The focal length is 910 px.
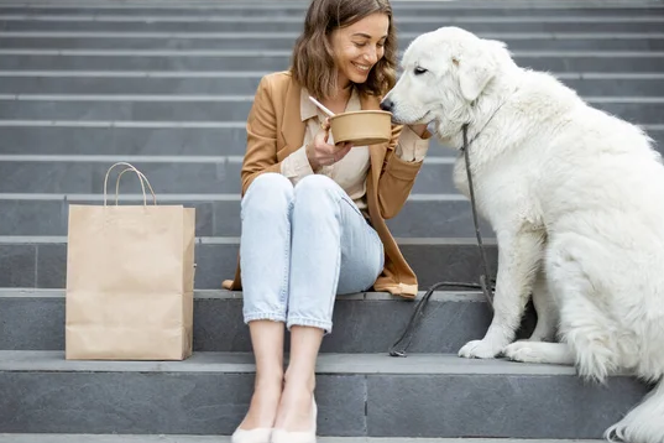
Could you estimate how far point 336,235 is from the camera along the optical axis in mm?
2761

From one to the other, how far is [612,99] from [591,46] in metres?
1.30

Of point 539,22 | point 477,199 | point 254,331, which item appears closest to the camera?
point 254,331

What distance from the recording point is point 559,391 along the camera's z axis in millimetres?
2739

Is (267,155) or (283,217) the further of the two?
(267,155)

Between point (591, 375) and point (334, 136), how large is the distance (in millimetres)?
1046

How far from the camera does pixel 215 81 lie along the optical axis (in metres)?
5.70

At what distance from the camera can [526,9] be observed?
7361mm

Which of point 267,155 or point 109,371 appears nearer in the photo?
point 109,371

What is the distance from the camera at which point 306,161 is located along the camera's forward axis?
305 cm

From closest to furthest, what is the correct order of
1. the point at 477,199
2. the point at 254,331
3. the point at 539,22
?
the point at 254,331 < the point at 477,199 < the point at 539,22

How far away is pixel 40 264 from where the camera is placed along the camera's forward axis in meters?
3.65

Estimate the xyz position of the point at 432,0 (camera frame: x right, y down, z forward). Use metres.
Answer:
(0.84, -1.85, 7.61)

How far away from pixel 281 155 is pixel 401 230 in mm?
985

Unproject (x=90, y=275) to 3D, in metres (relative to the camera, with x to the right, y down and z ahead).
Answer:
(-0.76, 0.17, 2.84)

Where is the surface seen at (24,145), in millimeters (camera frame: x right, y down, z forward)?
(-1649, -407, 4837)

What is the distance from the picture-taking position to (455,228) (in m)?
4.09

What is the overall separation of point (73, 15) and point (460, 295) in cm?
523

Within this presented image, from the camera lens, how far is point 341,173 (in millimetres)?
3259

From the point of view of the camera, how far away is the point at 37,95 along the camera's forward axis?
214 inches

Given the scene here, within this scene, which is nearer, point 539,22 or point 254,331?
point 254,331

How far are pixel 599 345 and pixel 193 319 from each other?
1370mm

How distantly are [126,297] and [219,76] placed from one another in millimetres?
3122
